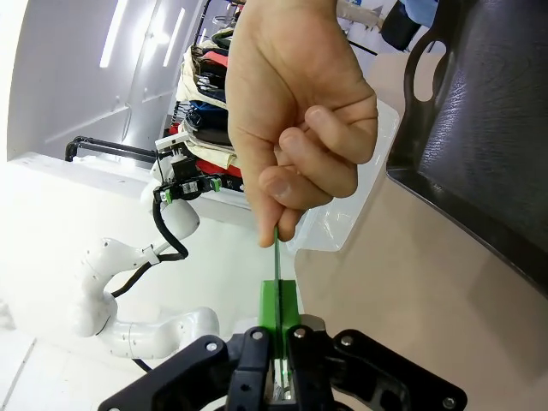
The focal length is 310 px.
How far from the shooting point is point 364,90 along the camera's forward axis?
6.59 inches

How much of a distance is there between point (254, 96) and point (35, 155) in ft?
7.521

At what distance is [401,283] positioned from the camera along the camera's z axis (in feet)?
1.265

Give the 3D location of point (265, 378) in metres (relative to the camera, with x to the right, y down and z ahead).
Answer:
(-0.003, 0.054, 0.092)

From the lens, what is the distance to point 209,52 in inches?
58.47

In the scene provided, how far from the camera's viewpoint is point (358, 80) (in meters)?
0.164

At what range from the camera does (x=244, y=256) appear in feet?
6.349

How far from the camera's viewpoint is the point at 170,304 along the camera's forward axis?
207.5 cm

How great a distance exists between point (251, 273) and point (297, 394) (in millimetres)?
1947

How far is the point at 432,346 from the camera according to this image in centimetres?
29.0

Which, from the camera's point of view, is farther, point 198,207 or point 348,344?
point 198,207

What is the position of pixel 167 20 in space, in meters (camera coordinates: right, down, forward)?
(-1.588, -2.845, 3.757)

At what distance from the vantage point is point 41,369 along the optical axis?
2.036 m

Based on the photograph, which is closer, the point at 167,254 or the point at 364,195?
the point at 364,195

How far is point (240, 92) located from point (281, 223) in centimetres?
8.9

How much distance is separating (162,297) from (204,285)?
342mm

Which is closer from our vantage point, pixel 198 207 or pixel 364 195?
pixel 364 195
